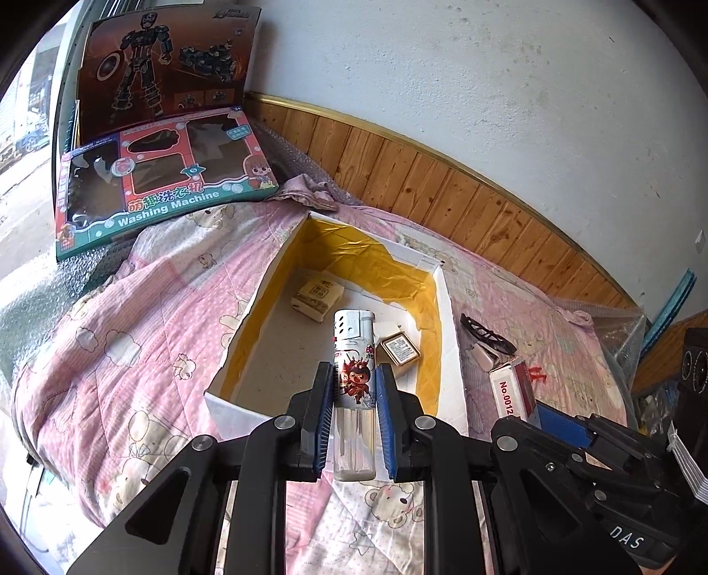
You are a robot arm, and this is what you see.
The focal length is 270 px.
- What's the z-distance of the spot at pixel (129, 317) from the camera? In cm, please.
= 28.1
- Check the photo: how much farther is the spot at pixel (272, 324) than the spot at pixel (182, 387)? In cm, please.
= 10.6
- Tell me the distance from the camera to the spot at pixel (355, 120). In cm, please.
= 58.6
- Is the spot at pixel (410, 250) farther from the camera than the spot at pixel (470, 96), or is it the other way around?
= spot at pixel (470, 96)
- Where along the depth axis is the spot at pixel (206, 153), counting from the camera? In cm, please.
= 46.2
